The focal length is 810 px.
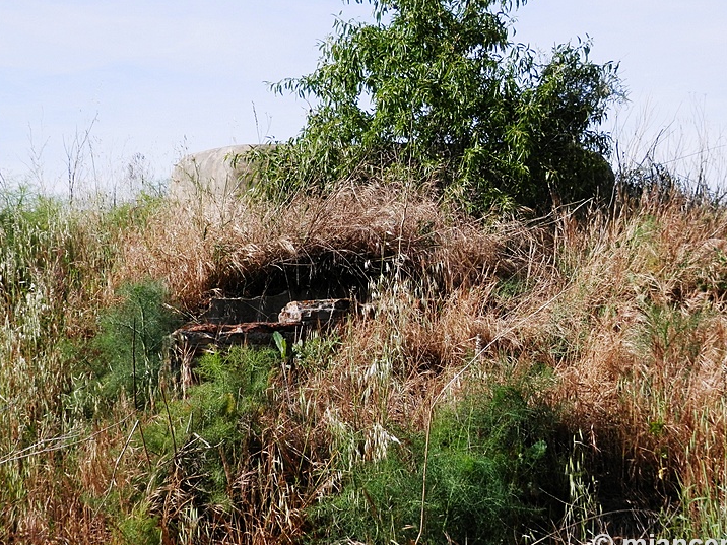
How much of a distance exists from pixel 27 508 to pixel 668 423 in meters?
3.09

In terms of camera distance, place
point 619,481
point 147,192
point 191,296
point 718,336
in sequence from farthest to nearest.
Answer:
point 147,192 → point 191,296 → point 718,336 → point 619,481

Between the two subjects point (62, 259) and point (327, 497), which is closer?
point (327, 497)

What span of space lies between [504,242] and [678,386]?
7.99 ft

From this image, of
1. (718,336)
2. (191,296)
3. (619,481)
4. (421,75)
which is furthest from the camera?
(421,75)

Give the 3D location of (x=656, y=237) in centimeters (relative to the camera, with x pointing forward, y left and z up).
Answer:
(620, -225, 27)

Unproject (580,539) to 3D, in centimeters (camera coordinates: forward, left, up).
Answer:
(356, -95, -117)

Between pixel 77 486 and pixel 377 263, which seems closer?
pixel 77 486

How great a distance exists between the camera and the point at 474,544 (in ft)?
10.9

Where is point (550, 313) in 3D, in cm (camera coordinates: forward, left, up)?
(540, -125, -27)

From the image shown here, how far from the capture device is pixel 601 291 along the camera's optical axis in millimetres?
5704

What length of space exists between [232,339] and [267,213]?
1.35m

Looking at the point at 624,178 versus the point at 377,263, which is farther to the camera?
the point at 624,178

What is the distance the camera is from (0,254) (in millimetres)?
6308

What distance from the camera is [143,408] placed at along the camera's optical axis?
4.39 m

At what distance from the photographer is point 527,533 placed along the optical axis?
355 centimetres

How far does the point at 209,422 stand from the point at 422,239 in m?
2.79

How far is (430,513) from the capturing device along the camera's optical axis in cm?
323

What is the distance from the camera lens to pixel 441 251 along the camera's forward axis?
5980 millimetres

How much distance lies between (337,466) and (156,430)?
85cm

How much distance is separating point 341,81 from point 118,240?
2420 millimetres

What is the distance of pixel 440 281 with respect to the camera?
6.02m

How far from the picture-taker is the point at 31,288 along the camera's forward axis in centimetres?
516
